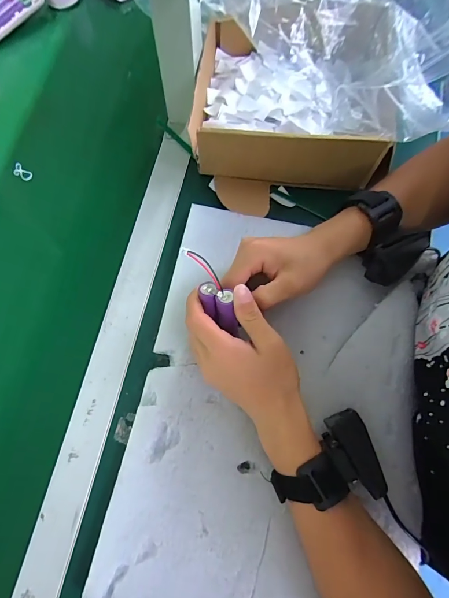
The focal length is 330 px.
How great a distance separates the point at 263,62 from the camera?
0.46 meters

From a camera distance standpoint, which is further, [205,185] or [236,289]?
[205,185]

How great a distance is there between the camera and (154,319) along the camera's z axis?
0.35 m

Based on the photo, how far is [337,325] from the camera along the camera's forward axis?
35.2 cm

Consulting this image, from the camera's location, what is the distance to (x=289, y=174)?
403mm

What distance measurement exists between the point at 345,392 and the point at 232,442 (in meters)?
0.12

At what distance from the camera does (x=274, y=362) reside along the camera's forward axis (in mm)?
265

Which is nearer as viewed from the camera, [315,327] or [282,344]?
[282,344]

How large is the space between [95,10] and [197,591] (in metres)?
0.77

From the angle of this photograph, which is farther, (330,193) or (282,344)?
(330,193)

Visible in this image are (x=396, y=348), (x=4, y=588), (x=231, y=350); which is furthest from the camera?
(x=4, y=588)

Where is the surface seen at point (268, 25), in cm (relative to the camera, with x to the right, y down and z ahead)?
(4.4, -27.6, 37.1)

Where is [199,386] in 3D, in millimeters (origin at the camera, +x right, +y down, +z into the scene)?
(-25, 91, 326)

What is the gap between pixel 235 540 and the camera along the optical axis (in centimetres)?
27.6

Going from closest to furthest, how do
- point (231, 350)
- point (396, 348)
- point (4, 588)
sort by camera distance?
point (231, 350) → point (396, 348) → point (4, 588)

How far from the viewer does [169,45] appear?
36.1 cm

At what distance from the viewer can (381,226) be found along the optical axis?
33.7 cm

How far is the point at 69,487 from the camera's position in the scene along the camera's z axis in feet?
0.97

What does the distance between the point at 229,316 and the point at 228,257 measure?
0.385 ft

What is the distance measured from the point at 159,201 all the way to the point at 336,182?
0.21 meters

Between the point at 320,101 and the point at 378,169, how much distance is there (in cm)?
10.1

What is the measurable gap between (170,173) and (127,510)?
14.87 inches

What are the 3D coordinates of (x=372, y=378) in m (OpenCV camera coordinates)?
(0.142, 0.079, 0.318)
